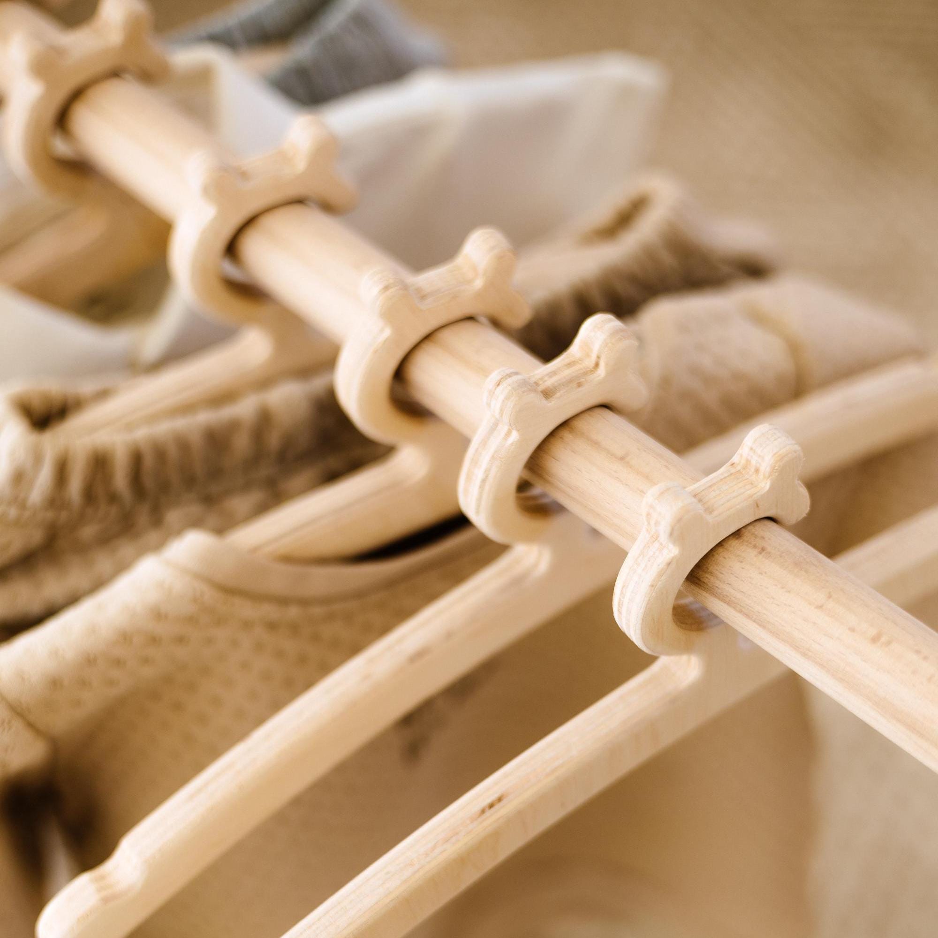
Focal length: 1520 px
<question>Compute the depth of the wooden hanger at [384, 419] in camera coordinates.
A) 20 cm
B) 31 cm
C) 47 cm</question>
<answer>C</answer>
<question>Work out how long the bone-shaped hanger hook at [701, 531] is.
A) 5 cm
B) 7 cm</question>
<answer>B</answer>
